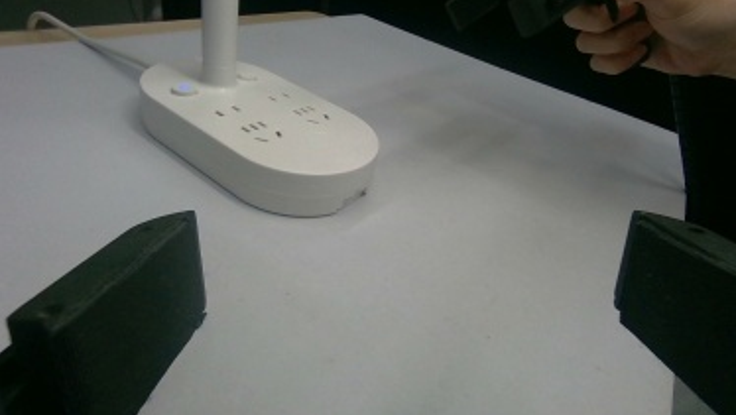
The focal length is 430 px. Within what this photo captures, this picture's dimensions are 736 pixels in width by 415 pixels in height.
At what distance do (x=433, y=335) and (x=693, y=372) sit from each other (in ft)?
0.423

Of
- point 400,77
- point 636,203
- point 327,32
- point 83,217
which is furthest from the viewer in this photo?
point 327,32

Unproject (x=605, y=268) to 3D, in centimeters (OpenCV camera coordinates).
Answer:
(14.7, 3.8, 26.3)

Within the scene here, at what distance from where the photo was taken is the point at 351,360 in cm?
17.4

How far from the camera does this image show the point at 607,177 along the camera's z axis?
0.372 m

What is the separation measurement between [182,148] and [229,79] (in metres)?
0.062

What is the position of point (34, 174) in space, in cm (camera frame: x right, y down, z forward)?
(-18.0, -1.8, 22.7)

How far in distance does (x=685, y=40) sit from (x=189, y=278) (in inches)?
13.42

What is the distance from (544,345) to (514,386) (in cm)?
3.2

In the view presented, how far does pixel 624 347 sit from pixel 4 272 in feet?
0.931

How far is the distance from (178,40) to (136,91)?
0.138 meters

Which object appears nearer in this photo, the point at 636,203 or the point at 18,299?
the point at 18,299

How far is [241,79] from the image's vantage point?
0.310m

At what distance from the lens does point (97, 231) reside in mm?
204

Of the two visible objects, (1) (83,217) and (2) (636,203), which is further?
(2) (636,203)

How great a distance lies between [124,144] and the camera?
26.6 centimetres

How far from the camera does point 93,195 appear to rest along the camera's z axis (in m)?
0.223

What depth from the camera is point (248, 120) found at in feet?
0.854

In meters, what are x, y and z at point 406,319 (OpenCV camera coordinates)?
(0.018, 0.052, 0.198)

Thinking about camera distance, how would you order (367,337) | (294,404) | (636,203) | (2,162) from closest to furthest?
1. (294,404)
2. (367,337)
3. (2,162)
4. (636,203)

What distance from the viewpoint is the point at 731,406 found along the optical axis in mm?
66

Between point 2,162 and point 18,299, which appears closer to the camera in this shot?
point 18,299

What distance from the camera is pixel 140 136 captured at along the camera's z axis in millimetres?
276
